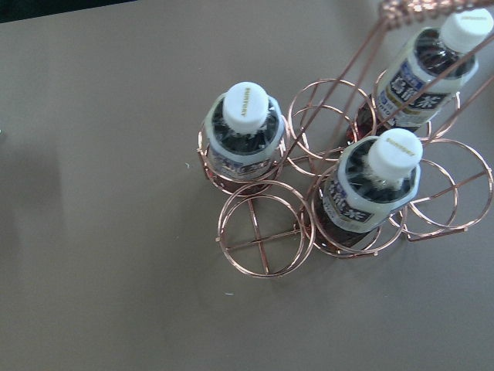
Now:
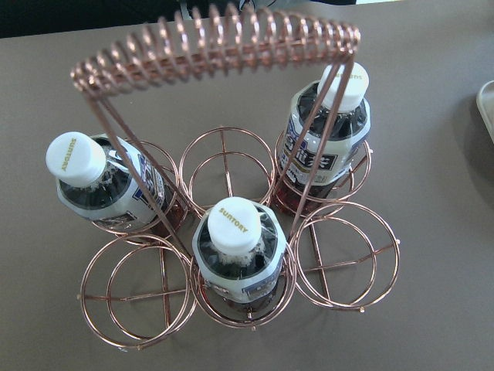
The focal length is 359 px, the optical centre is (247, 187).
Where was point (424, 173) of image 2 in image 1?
out of view
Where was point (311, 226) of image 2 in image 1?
hidden
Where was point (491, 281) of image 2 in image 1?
out of view
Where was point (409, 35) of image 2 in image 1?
out of view
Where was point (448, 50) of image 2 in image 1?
out of view
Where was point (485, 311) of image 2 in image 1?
out of view
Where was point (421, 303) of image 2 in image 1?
out of view
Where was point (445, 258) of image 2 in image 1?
out of view
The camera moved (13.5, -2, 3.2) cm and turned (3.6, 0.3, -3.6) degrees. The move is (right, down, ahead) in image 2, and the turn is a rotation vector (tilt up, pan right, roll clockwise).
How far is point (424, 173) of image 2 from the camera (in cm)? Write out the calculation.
Match in image 1: out of view, so can't triangulate
Estimated depth ≈ 45.1 cm
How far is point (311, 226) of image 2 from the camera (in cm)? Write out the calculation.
Match in image 1: hidden, so can't triangulate
Estimated depth ≈ 42.5 cm
